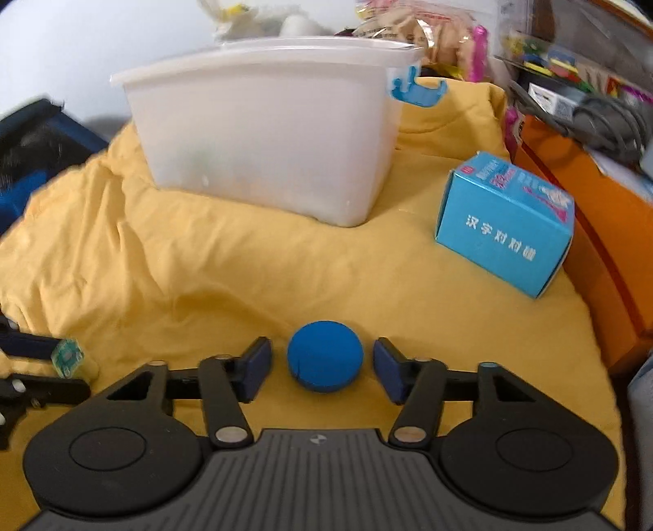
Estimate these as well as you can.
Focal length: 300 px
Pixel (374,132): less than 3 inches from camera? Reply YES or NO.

NO.

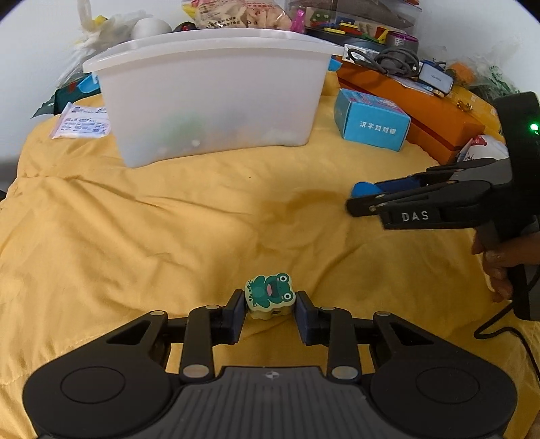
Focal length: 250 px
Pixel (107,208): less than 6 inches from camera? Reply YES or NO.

NO.

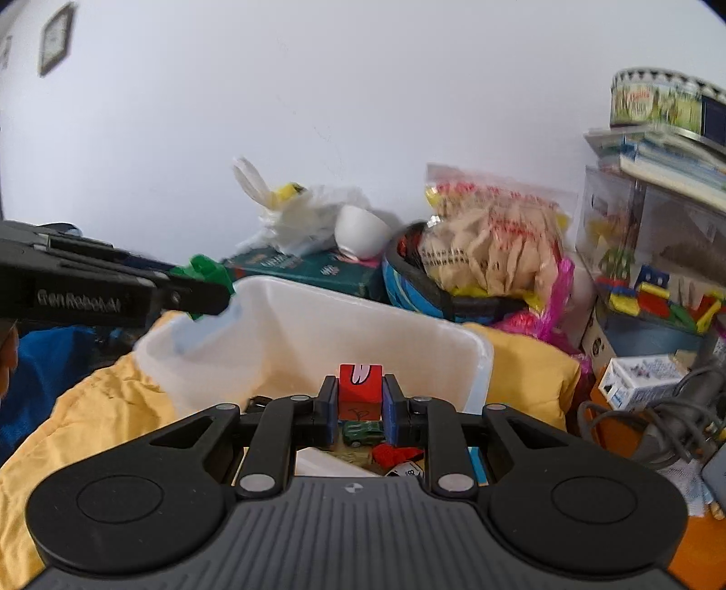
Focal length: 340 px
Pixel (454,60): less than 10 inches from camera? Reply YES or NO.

NO.

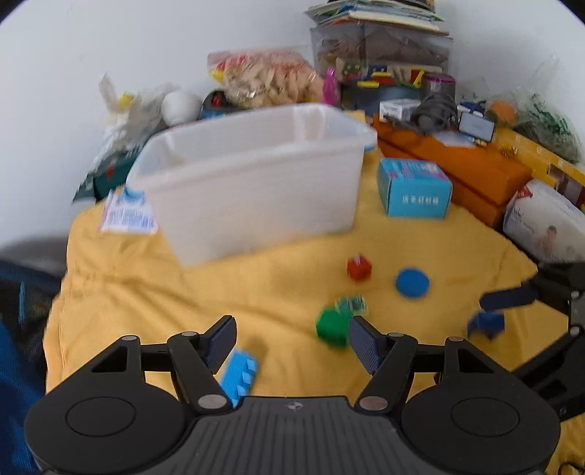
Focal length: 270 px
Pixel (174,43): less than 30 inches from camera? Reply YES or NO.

YES.

